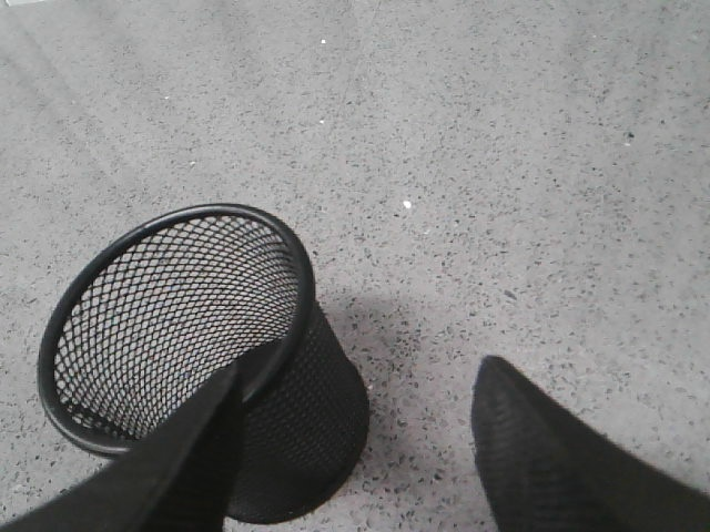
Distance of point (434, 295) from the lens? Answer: Approximately 26.7cm
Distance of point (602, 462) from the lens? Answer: Approximately 7.3cm
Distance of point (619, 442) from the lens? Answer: Approximately 20.7cm
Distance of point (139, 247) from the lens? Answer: Approximately 20.2cm
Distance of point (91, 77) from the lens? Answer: Approximately 49.6cm
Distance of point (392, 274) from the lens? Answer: Approximately 28.1cm
